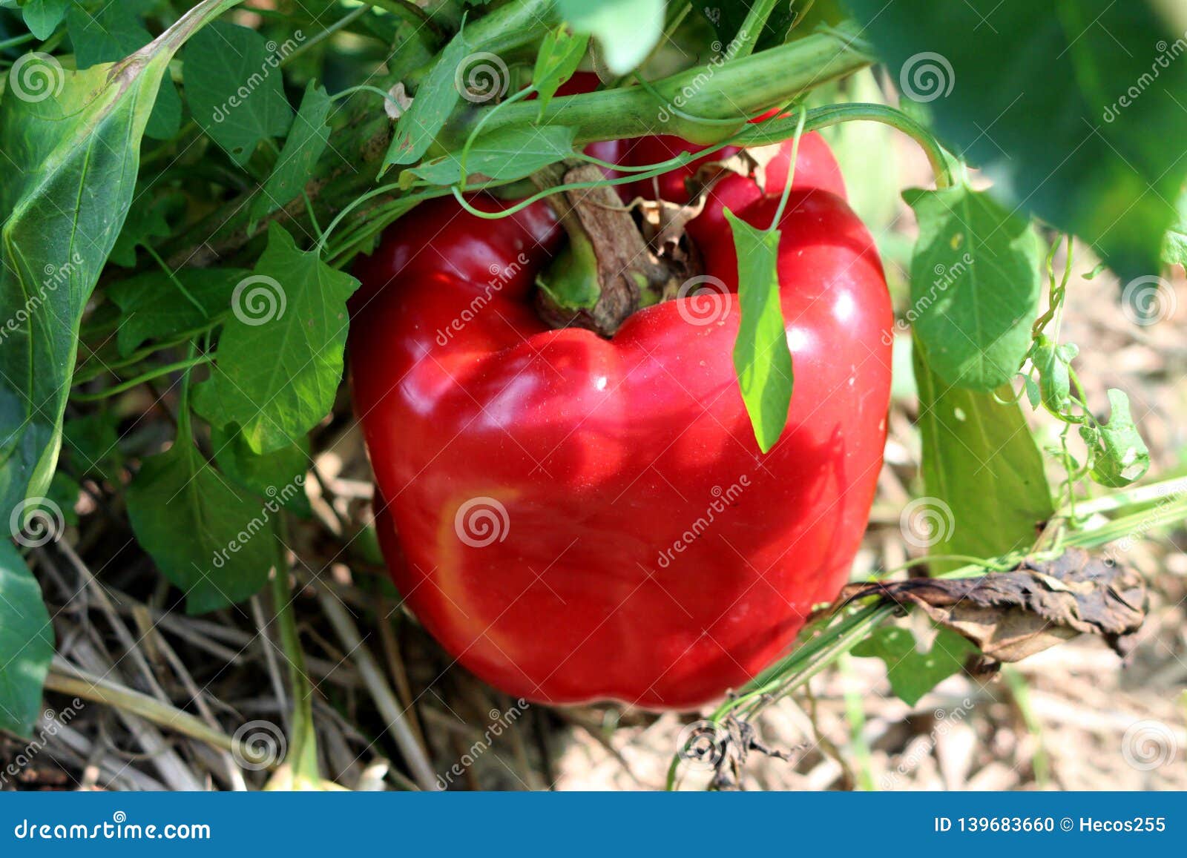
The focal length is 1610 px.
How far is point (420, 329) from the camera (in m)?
0.275
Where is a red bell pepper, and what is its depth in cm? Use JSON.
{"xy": [616, 452], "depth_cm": 26.6}
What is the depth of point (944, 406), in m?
0.300
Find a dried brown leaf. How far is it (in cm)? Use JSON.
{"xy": [1030, 603], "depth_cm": 27.3}
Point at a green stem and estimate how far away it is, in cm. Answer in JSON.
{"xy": [702, 101], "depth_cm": 23.9}
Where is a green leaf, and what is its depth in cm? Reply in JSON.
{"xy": [761, 332], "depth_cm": 22.5}
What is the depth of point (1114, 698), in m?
0.351
